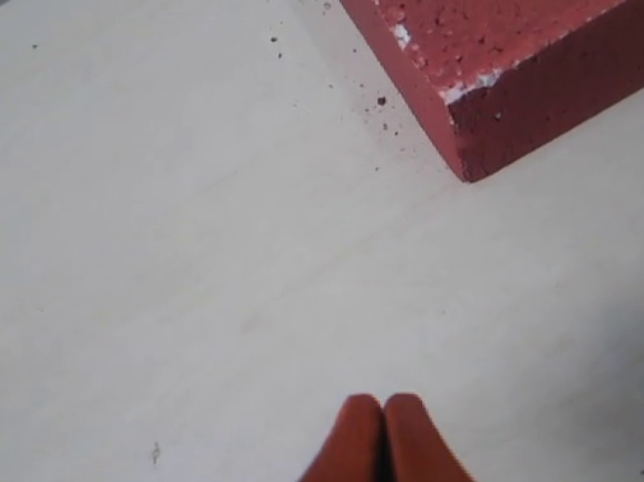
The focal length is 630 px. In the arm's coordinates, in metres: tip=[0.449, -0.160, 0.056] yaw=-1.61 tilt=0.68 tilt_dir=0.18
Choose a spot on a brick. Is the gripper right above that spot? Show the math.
Brick: pixel (495, 75)
Going straight down, the gripper lands at: (422, 457)
Gap right in the picture ≈ 0.025 m
Gap up in the picture ≈ 0.098 m
Picture right, in the arm's axes = (cos(yaw), sin(yaw)) = (cos(-1.61), sin(-1.61)) = (-0.039, -0.999)
Picture up, in the arm's axes = (-sin(yaw), cos(yaw)) = (0.999, -0.039)
Move = gap right × picture right + gap up × picture up = 0.025 × (-0.039, -0.999) + 0.098 × (0.999, -0.039) = (0.097, -0.029) m
Goal = tip + move = (0.449, -0.160) + (0.097, -0.029) = (0.546, -0.189) m
Distance to move = √(0.097² + (-0.029)²) = 0.101 m
Lined up (within 0.02 m)? 0.101 ≥ 0.02, so no
